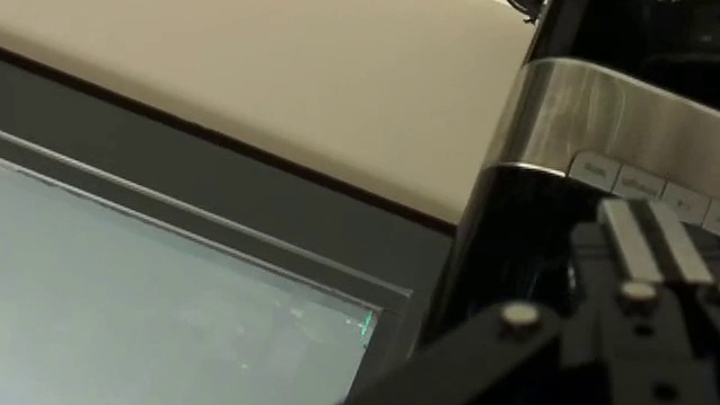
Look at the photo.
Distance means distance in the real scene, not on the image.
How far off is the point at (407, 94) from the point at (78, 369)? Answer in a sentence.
Between the point at (78, 369) and the point at (407, 94), the distance is 31.3 centimeters.

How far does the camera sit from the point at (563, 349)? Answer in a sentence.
The camera sees the point at (563, 349) at a depth of 12.1 centimeters.

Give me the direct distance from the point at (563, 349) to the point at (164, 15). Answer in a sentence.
The direct distance between the point at (563, 349) and the point at (164, 15) works out to 60.8 centimeters.

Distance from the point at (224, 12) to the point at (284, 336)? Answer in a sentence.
The distance separating the point at (284, 336) and the point at (224, 12) is roughly 25.8 centimeters.

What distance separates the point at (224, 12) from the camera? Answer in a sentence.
The point at (224, 12) has a depth from the camera of 67.6 centimeters.

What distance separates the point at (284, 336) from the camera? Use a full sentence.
The distance from the camera to the point at (284, 336) comes out to 64.0 centimeters.

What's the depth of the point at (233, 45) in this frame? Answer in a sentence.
The point at (233, 45) has a depth from the camera of 66.6 centimeters.

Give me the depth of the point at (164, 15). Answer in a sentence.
Relative to the camera, the point at (164, 15) sits at a depth of 67.6 centimeters.

